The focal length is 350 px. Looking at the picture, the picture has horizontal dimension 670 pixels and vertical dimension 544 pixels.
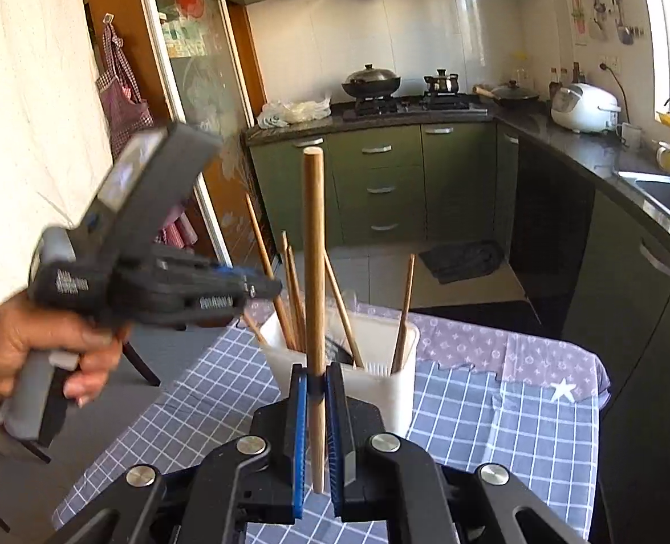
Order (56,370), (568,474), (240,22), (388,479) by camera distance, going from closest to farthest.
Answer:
(388,479)
(56,370)
(568,474)
(240,22)

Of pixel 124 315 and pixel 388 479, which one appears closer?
pixel 388 479

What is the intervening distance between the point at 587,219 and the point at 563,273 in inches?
10.72

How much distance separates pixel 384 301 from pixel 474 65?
1578mm

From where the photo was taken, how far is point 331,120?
5.710 ft

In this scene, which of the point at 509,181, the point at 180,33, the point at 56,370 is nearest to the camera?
the point at 56,370

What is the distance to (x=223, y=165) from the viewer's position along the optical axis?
4.877 feet

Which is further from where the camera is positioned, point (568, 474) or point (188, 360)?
point (188, 360)

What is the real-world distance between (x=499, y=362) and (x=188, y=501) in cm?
46.9

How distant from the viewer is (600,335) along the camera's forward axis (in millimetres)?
826

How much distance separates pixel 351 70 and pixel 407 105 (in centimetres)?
46.7

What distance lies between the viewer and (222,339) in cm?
57.1

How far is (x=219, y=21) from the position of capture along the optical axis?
56.42 inches

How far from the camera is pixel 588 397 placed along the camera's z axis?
0.355 meters

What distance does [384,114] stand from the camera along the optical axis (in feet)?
5.433

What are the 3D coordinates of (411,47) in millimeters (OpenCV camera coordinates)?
(486, -1371, 1796)

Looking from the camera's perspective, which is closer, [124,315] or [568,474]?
[124,315]

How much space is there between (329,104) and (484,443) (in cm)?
207.6

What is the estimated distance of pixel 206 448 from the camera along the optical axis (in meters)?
0.390

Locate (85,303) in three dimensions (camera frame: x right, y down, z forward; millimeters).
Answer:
(-116, 13, 134)

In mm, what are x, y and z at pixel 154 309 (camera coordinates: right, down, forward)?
(-81, 16, 144)

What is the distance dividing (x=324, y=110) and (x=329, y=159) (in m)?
0.351

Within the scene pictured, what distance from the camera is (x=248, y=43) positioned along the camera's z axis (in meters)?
1.790
